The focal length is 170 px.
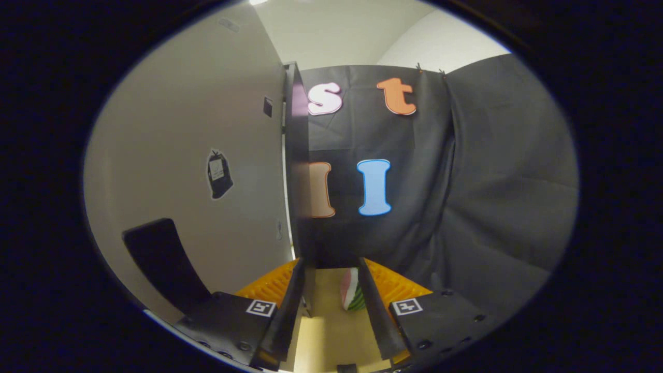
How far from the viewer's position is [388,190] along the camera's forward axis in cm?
82.2

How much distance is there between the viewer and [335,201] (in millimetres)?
847

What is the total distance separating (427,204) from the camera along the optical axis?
2.710 feet

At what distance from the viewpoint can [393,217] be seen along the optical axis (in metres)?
0.84

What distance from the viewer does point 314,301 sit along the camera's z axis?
55.9cm

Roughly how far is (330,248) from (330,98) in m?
0.93

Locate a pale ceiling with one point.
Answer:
(336, 31)

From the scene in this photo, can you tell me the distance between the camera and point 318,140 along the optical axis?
798 mm

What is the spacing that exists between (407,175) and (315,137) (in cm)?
51.0

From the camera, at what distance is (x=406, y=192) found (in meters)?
0.81

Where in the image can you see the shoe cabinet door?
(191, 155)

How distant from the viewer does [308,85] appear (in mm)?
740

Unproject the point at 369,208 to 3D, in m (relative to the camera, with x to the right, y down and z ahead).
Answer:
(0.164, 0.088, 0.838)

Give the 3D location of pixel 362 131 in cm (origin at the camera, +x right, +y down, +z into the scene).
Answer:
(13.0, -34.8, 77.4)

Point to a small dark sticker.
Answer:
(218, 174)

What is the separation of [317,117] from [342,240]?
748mm

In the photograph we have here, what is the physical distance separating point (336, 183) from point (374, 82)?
2.195 feet
